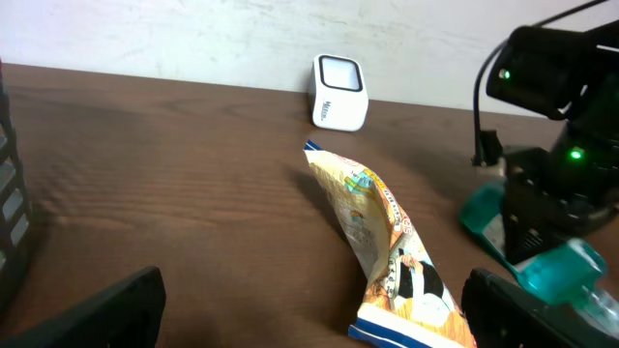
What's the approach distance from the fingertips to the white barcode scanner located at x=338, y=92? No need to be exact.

Approx. 43 centimetres.

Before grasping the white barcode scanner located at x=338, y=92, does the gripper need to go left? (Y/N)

N

